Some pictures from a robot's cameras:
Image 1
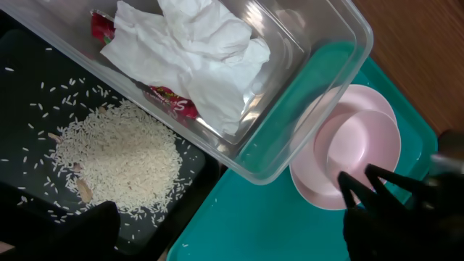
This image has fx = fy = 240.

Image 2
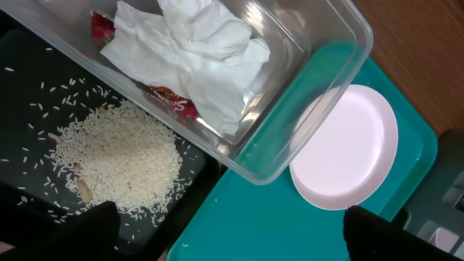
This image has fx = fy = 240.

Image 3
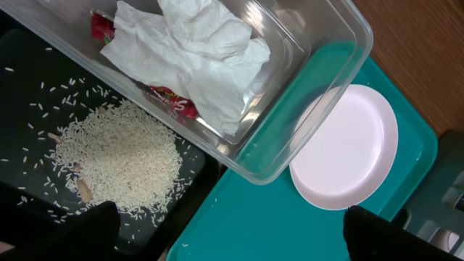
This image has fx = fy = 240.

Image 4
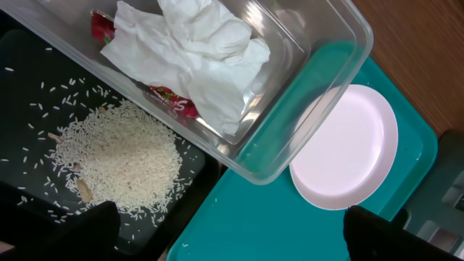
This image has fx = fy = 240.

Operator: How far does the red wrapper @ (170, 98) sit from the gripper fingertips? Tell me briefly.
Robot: Roughly 18.2 centimeters.
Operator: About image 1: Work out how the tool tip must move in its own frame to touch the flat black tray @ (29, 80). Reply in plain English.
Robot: 20.8 centimeters to the left, 1.4 centimeters up and 16.6 centimeters forward, gripper frame.
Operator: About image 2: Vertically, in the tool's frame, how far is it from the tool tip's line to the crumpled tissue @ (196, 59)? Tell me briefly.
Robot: Nudge it 3.3 centimeters up.
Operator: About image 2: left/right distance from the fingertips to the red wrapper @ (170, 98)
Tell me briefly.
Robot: 6.6 centimeters to the left, more or less.
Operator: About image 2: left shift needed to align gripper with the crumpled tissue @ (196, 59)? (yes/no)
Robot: yes
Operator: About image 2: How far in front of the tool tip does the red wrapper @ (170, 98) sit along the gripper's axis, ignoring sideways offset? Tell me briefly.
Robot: 17.0 centimeters ahead.
